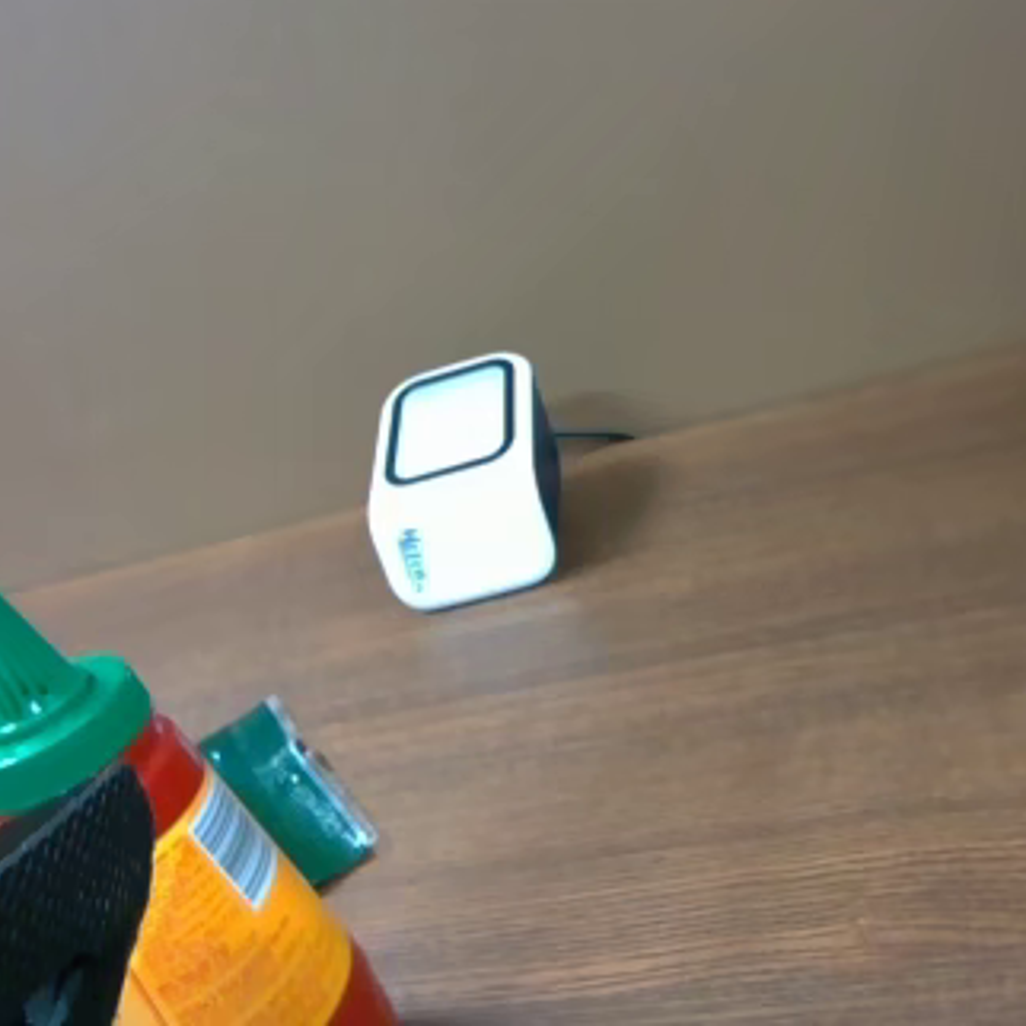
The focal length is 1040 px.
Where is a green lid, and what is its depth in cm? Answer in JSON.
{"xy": [62, 708], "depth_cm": 21.9}
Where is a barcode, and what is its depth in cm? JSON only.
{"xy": [231, 836], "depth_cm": 25.0}
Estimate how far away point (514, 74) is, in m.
0.55
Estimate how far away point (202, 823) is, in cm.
24.4
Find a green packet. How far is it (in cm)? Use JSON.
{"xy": [272, 769], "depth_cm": 43.3}
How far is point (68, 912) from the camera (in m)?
0.08
